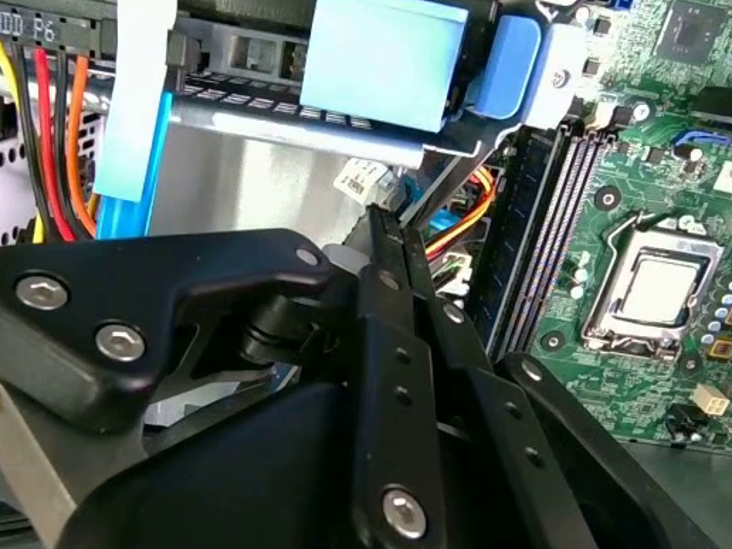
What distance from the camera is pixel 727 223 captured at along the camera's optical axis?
0.269 metres

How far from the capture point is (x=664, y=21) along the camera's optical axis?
0.762ft

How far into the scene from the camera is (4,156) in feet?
0.564

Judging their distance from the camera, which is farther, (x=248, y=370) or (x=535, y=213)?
(x=535, y=213)

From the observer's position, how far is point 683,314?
0.281 metres

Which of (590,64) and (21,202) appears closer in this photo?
(21,202)

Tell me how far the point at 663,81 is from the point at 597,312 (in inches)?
4.21

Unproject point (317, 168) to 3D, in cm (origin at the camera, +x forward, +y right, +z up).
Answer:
(26.7, -2.3, 5.0)

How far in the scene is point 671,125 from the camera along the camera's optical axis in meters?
0.249

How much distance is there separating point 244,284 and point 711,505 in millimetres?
336

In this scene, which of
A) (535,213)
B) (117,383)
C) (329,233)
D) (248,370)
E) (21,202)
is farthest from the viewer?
(329,233)

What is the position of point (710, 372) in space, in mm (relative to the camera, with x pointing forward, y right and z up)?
(298, 177, -51)

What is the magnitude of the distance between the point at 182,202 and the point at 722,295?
0.266 meters

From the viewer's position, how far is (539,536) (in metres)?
0.071

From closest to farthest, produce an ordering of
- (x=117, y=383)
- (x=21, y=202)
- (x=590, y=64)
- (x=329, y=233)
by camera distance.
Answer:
(x=117, y=383)
(x=21, y=202)
(x=590, y=64)
(x=329, y=233)

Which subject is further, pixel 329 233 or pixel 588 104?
pixel 329 233

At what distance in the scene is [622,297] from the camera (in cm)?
27.7

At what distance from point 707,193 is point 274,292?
9.29 inches

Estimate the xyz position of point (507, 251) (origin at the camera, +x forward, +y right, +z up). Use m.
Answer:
(0.269, 0.066, 0.011)

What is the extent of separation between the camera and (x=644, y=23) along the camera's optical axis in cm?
23.2

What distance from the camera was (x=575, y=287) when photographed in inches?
10.75

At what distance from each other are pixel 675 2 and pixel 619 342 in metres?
0.153

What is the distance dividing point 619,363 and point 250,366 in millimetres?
238
